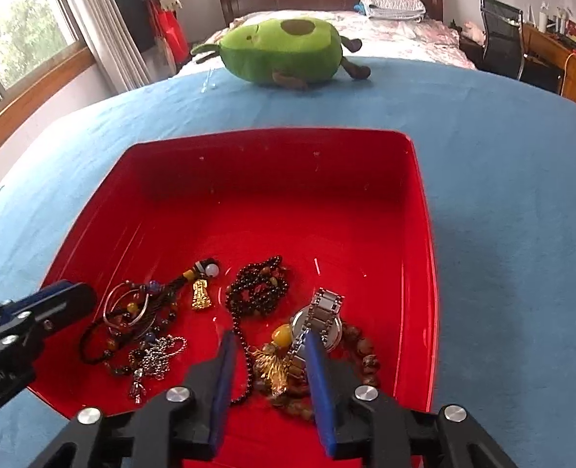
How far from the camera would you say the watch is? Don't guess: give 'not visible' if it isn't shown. approx. 16.6 cm
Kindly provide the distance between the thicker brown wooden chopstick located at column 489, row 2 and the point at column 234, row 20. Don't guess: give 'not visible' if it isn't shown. not visible
